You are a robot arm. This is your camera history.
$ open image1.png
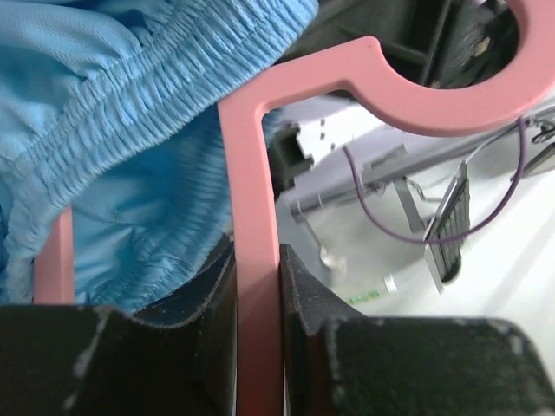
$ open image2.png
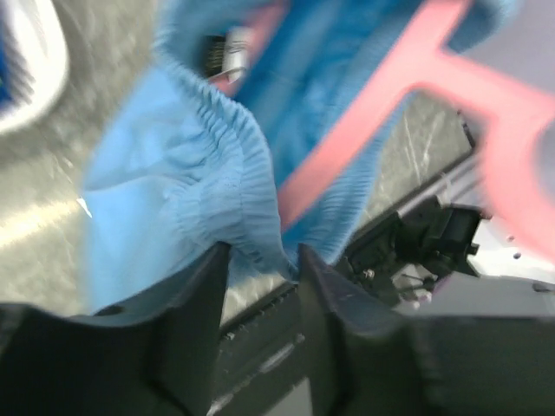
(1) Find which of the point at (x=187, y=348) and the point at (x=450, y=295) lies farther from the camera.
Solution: point at (x=450, y=295)
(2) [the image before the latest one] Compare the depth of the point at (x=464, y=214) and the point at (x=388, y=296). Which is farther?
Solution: point at (x=388, y=296)
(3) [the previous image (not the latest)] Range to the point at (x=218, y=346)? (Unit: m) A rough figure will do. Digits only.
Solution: 0.08
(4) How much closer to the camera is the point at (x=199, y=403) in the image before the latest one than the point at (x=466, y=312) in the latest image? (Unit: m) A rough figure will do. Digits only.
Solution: 0.52
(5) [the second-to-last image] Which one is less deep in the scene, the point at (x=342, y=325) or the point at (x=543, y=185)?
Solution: point at (x=342, y=325)
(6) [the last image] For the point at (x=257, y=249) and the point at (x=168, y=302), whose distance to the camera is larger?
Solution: point at (x=257, y=249)
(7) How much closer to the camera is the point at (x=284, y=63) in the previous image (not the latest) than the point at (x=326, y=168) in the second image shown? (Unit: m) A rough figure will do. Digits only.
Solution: 0.02
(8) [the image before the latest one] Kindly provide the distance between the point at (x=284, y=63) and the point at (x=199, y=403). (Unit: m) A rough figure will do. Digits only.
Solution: 0.12
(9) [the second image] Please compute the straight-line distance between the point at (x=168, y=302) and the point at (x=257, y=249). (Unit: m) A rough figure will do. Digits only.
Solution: 0.07
